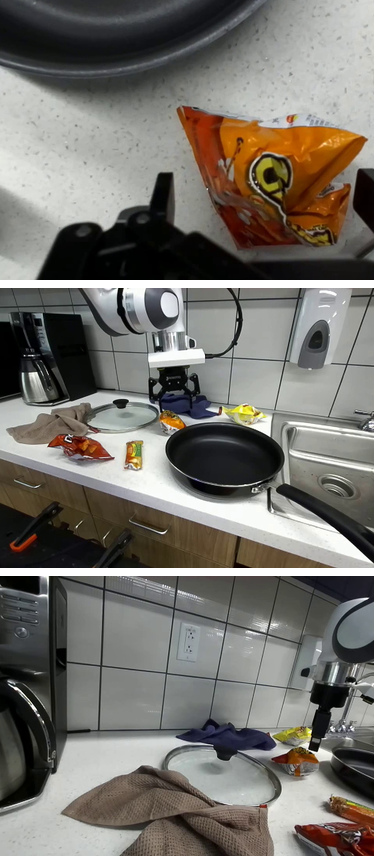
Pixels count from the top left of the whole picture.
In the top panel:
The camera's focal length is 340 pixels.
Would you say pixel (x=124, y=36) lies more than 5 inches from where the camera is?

yes

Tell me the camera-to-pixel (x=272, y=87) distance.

9.1 inches

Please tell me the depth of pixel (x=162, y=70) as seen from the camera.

9.2 inches

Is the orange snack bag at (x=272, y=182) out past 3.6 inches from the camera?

yes

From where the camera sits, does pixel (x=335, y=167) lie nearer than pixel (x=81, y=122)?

yes

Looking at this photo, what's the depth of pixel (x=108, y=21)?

8.8 inches

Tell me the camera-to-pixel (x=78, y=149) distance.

10.1 inches

